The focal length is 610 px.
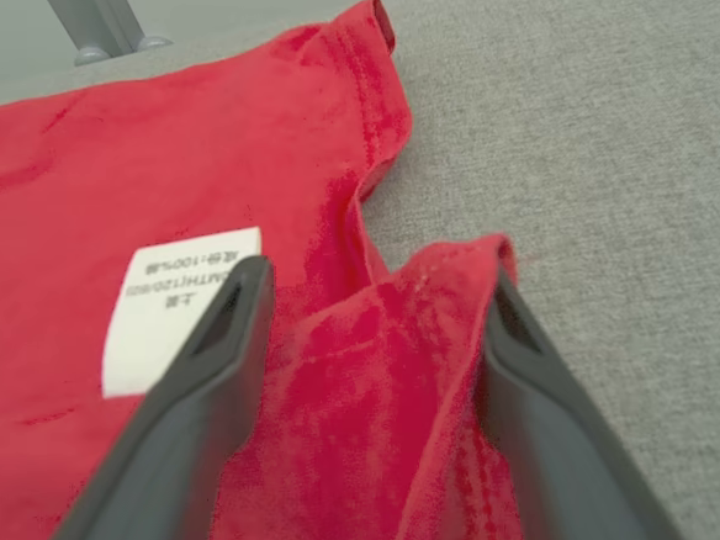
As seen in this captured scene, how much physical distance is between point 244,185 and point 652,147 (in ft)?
0.39

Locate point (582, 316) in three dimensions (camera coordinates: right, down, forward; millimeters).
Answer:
(51, 10, 142)

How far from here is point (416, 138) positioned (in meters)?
0.19

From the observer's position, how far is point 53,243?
0.619 ft

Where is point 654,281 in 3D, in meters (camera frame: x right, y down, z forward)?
(0.069, 0.003, 0.145)

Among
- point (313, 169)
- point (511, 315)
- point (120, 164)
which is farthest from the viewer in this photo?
point (120, 164)

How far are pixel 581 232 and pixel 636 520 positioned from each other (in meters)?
0.10

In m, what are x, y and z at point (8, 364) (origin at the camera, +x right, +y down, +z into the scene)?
(-0.092, 0.025, 0.157)

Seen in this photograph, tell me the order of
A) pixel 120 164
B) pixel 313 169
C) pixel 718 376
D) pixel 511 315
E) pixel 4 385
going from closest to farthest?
pixel 511 315
pixel 718 376
pixel 4 385
pixel 313 169
pixel 120 164

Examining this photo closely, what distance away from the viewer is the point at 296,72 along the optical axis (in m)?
0.21

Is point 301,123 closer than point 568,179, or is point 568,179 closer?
point 568,179

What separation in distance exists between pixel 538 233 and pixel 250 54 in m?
0.13

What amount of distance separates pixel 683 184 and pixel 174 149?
15.8cm

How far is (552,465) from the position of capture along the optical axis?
0.07 meters

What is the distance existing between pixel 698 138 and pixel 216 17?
50.3 centimetres

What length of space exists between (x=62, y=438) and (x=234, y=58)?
15.1 cm

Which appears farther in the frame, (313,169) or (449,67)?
(449,67)

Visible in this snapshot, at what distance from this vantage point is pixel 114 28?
57.5 cm

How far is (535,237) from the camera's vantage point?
159 mm

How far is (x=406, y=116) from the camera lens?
0.18m

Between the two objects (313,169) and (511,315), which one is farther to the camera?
(313,169)

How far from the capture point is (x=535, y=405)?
0.262ft

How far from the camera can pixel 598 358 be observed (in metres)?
0.14
